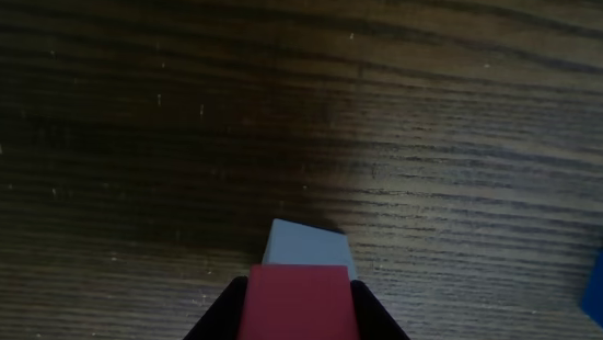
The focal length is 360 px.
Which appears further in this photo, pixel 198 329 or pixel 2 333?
pixel 2 333

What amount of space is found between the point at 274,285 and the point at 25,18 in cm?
10.3

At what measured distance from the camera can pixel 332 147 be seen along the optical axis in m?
0.113

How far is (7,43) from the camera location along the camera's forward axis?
0.332ft

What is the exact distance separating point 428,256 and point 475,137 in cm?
4.4

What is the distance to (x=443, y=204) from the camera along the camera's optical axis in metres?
0.120

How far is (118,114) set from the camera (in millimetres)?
108

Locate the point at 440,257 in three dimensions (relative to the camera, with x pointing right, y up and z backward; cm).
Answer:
(4.9, -3.1, -12.6)

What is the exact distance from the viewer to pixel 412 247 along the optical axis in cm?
12.5

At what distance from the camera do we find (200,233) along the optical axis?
0.396ft

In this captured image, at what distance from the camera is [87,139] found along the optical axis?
11.0 centimetres

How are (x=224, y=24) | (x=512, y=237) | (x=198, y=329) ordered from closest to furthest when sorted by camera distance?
(x=198, y=329) → (x=224, y=24) → (x=512, y=237)

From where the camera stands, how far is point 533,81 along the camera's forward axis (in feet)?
0.359

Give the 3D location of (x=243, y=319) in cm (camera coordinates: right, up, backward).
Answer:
(-1.2, -3.2, -7.5)

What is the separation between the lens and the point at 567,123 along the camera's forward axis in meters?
0.113

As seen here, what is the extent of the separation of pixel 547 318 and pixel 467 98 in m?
0.093

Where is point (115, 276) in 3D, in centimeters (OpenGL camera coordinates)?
(-6.7, -3.8, -12.5)

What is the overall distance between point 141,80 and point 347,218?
7.8 cm

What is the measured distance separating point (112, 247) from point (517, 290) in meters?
0.147

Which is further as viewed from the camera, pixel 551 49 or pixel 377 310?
pixel 551 49

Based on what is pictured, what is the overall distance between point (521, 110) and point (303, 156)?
0.070 metres

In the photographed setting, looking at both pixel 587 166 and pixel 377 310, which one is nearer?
pixel 377 310

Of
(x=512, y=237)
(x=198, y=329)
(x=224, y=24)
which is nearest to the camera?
(x=198, y=329)
